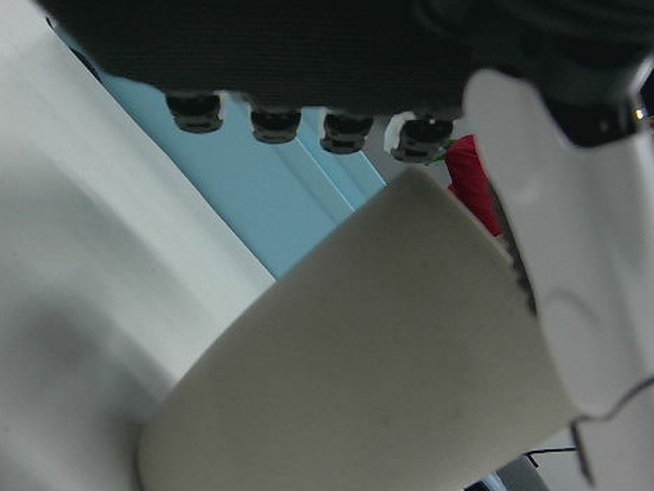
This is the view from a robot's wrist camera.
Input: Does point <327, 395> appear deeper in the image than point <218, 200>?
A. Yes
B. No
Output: B.
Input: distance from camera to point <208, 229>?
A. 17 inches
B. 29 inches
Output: A.
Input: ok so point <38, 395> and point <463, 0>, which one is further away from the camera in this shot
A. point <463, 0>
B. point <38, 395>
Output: B.
